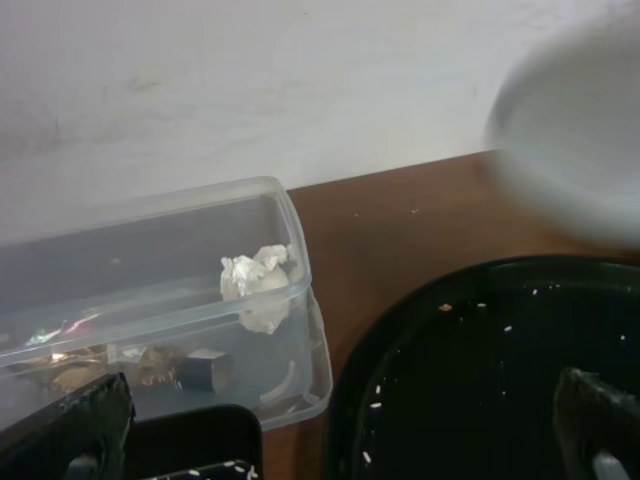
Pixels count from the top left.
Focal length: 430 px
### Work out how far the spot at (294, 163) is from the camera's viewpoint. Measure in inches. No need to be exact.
24

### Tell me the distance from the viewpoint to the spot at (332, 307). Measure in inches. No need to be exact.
15

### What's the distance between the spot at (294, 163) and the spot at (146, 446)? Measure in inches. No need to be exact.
17

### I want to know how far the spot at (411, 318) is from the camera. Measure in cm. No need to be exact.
34

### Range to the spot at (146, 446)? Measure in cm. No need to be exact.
25

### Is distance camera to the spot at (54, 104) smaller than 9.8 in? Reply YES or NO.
NO.

